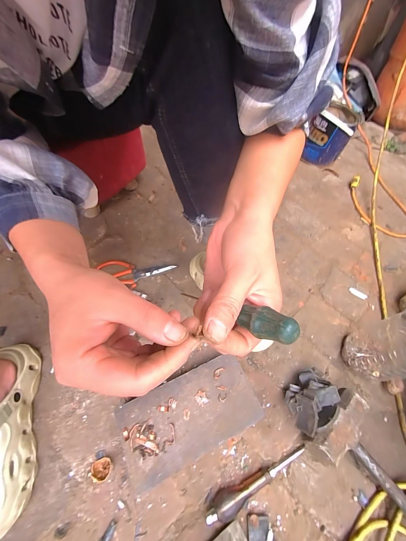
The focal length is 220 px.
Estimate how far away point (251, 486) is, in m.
0.344
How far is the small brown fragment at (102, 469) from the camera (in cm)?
35.6
